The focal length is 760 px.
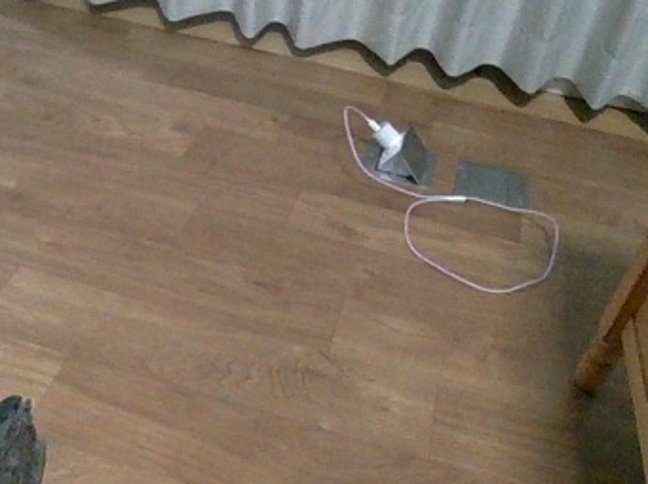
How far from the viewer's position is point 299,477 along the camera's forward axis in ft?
2.592

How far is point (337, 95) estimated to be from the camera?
1532 millimetres

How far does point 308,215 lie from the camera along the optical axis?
3.887 ft

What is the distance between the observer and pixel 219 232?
1.109m

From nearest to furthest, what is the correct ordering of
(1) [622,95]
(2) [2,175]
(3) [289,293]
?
(3) [289,293]
(2) [2,175]
(1) [622,95]

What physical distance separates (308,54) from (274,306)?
83.1 centimetres

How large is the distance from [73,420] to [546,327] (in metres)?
0.640

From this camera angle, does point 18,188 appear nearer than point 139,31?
Yes

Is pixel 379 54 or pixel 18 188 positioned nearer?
pixel 18 188

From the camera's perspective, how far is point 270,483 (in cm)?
77.7

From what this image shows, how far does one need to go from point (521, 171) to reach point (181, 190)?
2.063 feet

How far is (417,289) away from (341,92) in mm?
604

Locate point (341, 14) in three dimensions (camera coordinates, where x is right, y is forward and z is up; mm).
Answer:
(34, 1628, 479)

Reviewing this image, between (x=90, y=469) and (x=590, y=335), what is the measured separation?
2.266 ft

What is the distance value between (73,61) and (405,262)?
79.9 centimetres

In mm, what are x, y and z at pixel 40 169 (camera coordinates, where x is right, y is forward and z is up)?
(-441, 1157, 112)

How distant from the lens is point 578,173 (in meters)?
1.444

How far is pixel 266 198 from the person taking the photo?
3.935 ft

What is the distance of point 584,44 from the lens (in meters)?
1.613

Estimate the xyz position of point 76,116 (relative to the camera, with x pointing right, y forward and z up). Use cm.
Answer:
(-43.2, 130.7, 21.9)

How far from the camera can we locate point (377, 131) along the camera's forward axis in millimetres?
1361

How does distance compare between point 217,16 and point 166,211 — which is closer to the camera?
point 166,211

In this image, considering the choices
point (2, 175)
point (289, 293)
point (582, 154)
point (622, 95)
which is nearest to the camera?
point (289, 293)
